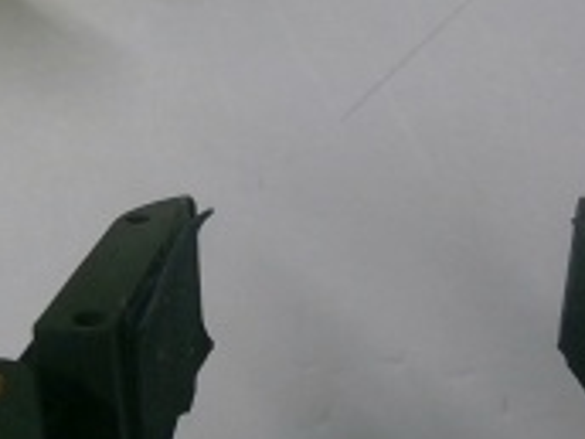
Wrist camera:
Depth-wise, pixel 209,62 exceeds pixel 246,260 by 0.039 metres.
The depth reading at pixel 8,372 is 0.072 metres.
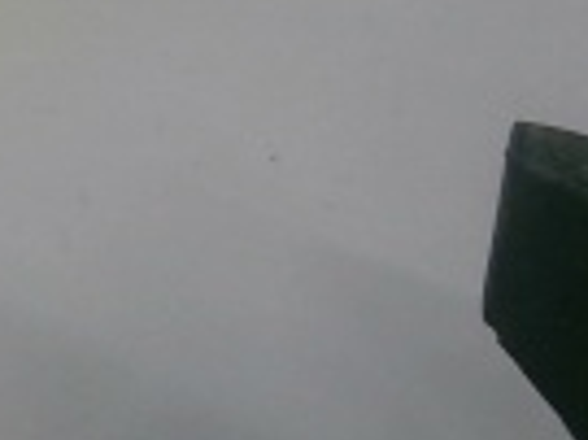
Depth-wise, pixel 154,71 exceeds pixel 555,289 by 0.096 metres.
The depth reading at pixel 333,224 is 0.165 metres.
